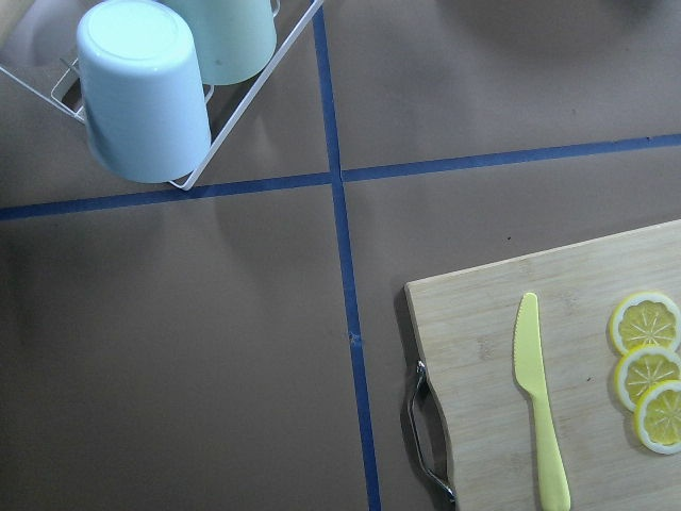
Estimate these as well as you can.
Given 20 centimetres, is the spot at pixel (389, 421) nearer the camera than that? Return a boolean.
False
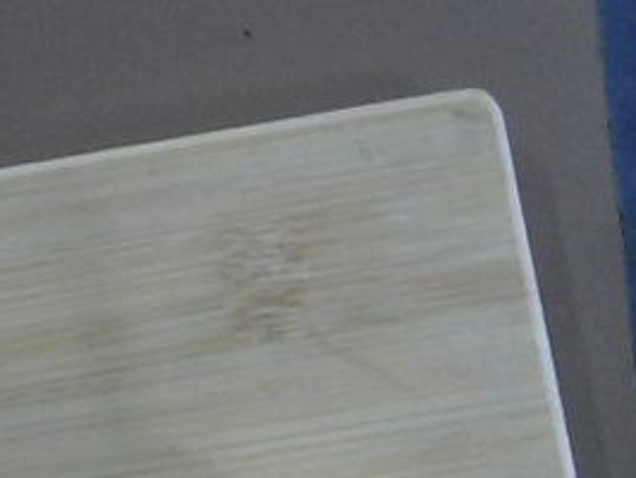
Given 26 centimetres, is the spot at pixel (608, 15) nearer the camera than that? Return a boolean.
True
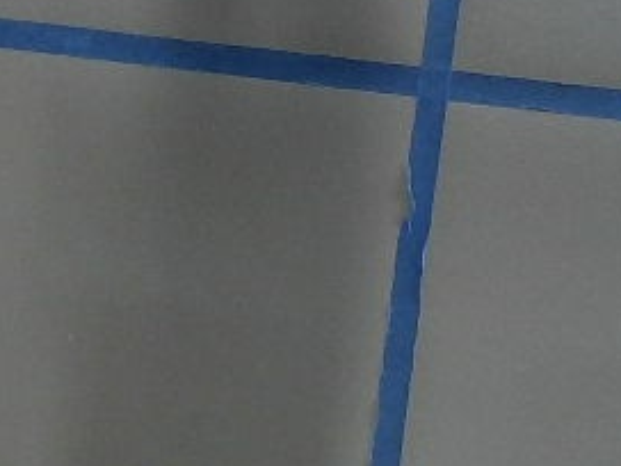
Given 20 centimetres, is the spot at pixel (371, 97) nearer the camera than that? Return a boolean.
False
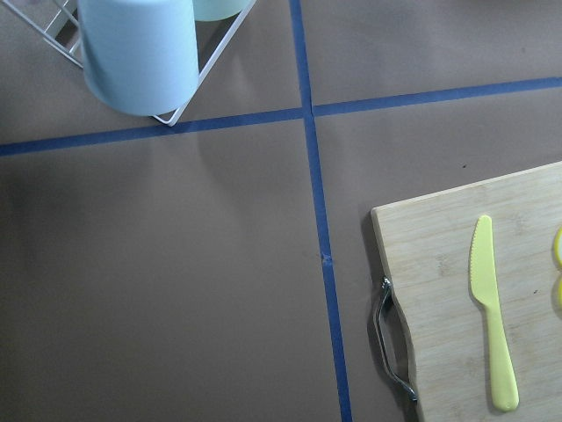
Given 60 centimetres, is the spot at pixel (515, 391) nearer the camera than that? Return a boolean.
True
